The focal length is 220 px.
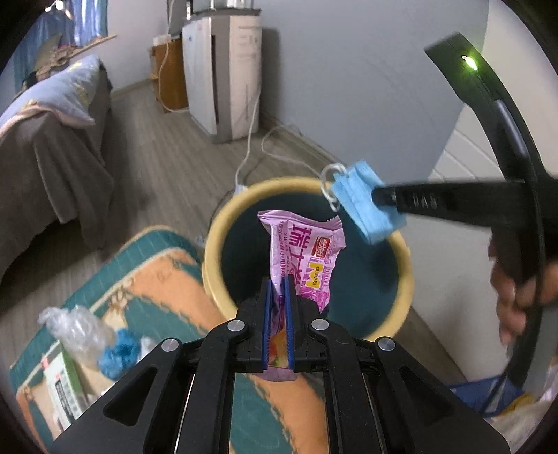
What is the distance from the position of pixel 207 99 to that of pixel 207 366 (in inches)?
34.95

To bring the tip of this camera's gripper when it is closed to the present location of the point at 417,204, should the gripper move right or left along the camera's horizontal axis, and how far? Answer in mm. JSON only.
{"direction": "right", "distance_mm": 67}

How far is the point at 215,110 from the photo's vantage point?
73.5 cm

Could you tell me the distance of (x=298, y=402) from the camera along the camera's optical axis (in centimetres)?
16.2

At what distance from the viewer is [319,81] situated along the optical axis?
0.58 meters

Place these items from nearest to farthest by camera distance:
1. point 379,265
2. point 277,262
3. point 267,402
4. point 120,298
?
point 277,262
point 267,402
point 120,298
point 379,265

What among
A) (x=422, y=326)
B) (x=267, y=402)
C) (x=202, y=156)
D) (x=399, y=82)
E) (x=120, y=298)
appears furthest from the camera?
(x=202, y=156)

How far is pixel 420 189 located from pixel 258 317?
0.304 feet

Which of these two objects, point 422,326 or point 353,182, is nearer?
point 353,182

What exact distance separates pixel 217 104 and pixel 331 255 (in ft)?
2.70

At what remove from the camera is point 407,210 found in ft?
0.31

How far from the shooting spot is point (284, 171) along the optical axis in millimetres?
756

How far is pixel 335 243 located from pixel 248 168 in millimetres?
676

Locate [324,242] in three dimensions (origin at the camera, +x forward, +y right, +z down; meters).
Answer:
(0.143, 0.030, 0.008)

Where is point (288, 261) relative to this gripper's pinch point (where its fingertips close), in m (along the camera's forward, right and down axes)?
(0.002, 0.006, -0.016)

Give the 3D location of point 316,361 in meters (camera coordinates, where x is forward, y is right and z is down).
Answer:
(0.061, 0.012, 0.044)

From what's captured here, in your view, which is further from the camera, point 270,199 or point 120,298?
point 270,199

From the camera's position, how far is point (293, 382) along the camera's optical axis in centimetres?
17.7

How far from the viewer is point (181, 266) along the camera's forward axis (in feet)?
0.82

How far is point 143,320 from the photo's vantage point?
7.78 inches

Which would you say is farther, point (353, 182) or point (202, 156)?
point (202, 156)

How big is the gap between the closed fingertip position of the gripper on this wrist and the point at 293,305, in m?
0.04

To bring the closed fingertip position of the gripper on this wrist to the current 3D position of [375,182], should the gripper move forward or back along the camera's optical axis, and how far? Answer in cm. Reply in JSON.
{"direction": "forward", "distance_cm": 5.4}

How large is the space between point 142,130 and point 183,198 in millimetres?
764

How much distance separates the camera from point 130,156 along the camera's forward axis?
0.80 meters

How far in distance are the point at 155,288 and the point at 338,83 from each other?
69.3cm

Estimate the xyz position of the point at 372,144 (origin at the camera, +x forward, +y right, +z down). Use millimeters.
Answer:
(558, 276, -254)
